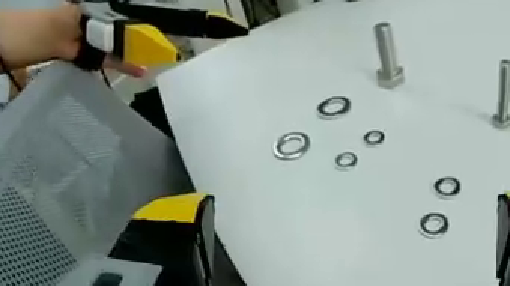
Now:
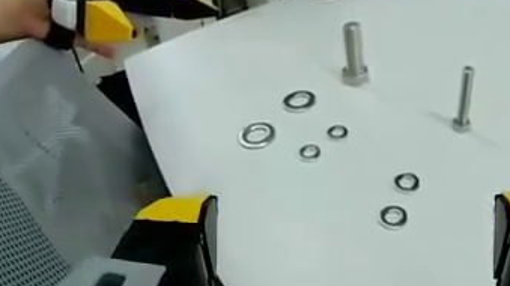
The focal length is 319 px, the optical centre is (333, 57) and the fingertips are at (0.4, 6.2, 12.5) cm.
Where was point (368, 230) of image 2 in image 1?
[406, 240]
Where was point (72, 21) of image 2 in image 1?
[110, 44]
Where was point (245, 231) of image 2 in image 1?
[280, 244]
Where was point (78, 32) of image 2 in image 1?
[115, 54]
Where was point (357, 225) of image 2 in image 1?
[394, 234]
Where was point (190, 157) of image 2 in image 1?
[224, 171]
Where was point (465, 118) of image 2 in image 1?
[505, 114]
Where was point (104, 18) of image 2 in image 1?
[146, 42]
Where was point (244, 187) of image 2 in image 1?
[279, 199]
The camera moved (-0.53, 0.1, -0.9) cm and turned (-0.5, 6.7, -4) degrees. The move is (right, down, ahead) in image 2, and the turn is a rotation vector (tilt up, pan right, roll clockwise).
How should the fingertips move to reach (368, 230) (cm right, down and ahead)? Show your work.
Same point in image 1: (406, 240)
Lens distortion: too large to triangulate
Depth by eye ≈ 18.7 cm
Right of the camera ≈ 2.3 cm
Down from the camera ≈ 11.5 cm
Offset = (right, down, depth) − fingertips = (2.3, 11.5, 18.7) − (0.4, 6.2, 12.5) = (1.9, 5.3, 6.2) cm
Between the fingers? no
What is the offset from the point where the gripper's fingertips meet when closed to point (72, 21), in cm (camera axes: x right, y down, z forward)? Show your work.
Same point in image 1: (110, 44)
Lens distortion: too large to triangulate
Depth by eye ≈ 16.9 cm
Right of the camera ≈ -18.6 cm
Down from the camera ≈ -2.5 cm
Offset = (right, down, depth) − fingertips = (-18.6, -2.5, 16.9) − (0.4, 6.2, 12.5) = (-19.0, -8.7, 4.4) cm
Between the fingers? no
